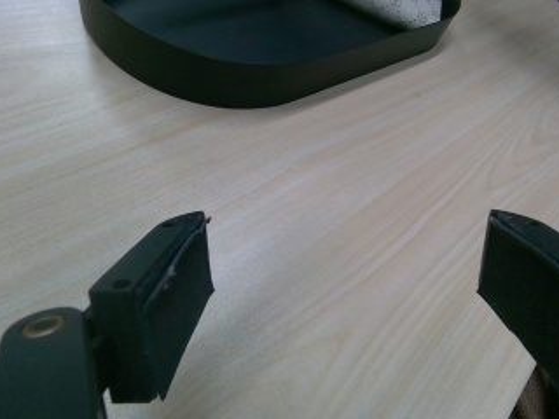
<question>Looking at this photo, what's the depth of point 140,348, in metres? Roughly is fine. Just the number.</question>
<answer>0.07</answer>
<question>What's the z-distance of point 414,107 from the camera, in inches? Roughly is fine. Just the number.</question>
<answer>10</answer>
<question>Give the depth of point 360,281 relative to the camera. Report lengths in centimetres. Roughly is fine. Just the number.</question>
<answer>17</answer>
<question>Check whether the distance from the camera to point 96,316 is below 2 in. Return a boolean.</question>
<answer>false</answer>
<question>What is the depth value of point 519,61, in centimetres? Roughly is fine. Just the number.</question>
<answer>34</answer>
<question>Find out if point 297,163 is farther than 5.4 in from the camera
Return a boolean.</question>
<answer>true</answer>
